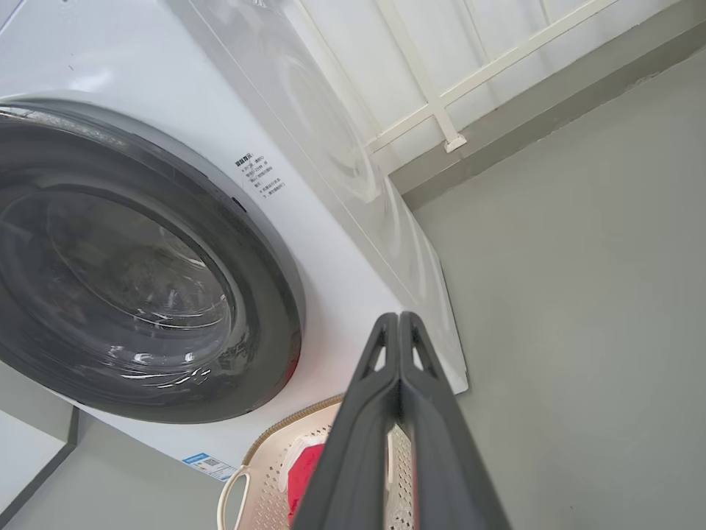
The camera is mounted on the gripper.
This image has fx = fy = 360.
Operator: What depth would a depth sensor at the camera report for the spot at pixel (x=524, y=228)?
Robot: 85.0 cm
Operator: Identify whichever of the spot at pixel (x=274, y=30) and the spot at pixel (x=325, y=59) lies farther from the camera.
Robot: the spot at pixel (x=325, y=59)
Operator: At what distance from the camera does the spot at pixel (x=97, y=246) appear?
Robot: 50.5 cm
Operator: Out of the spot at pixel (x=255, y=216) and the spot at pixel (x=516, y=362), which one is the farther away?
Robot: the spot at pixel (x=516, y=362)
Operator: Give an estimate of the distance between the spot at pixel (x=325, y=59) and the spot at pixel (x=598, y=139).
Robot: 87.5 cm
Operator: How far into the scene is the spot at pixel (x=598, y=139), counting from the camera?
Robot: 92.1 cm
